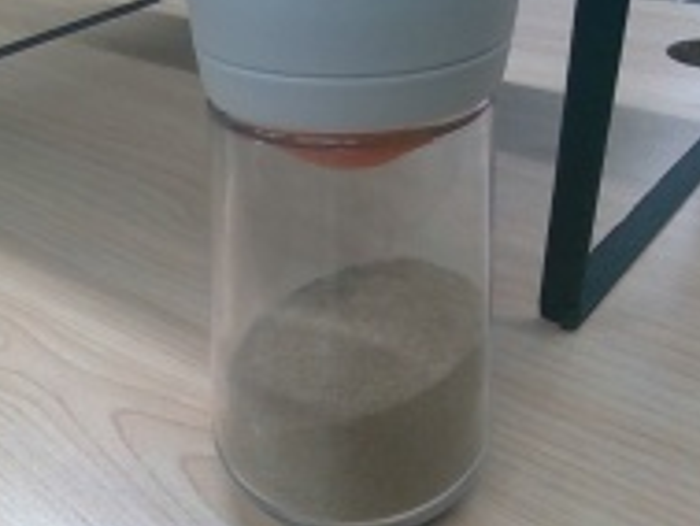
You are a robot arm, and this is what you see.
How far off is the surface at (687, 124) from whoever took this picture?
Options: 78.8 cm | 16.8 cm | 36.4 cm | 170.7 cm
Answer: 36.4 cm
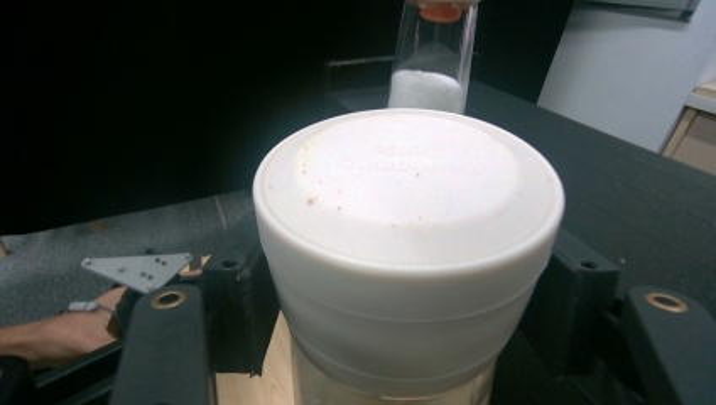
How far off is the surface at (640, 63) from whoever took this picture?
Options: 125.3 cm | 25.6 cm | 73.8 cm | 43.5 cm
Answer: 125.3 cm
